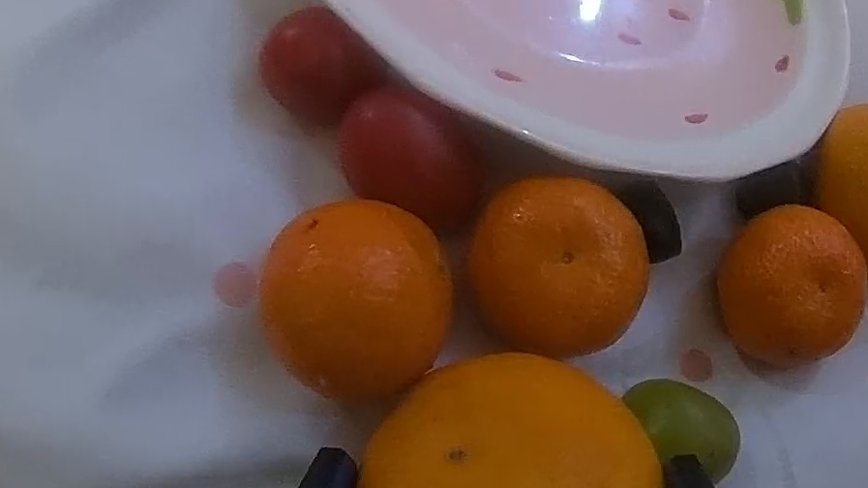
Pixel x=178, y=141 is zero inches above the table.
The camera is five inches above the table.
